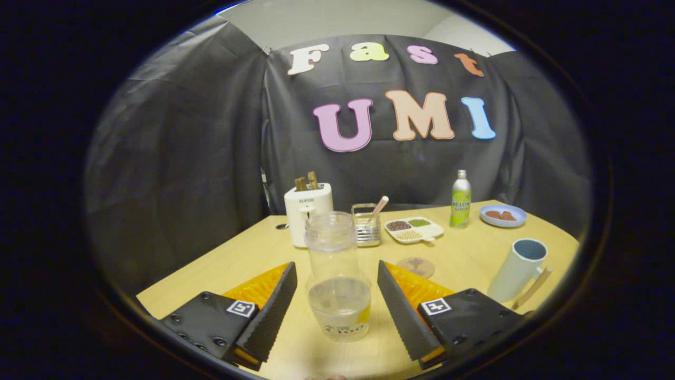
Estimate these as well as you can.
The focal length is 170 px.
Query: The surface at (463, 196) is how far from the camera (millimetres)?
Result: 405 millimetres
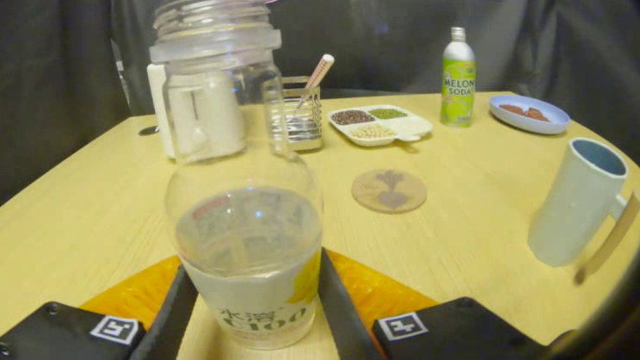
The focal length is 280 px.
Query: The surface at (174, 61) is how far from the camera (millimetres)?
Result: 65 millimetres
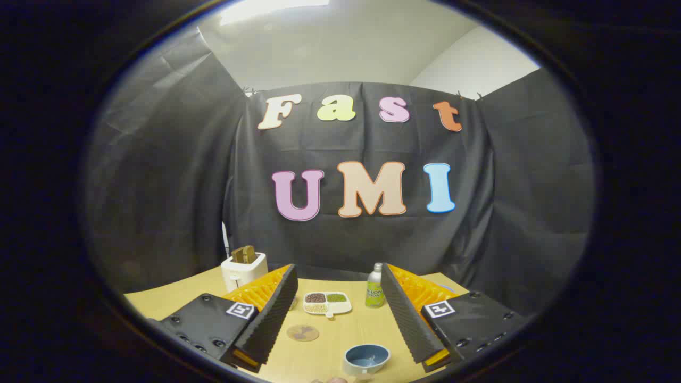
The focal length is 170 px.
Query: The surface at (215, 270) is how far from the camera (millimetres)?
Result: 621 millimetres
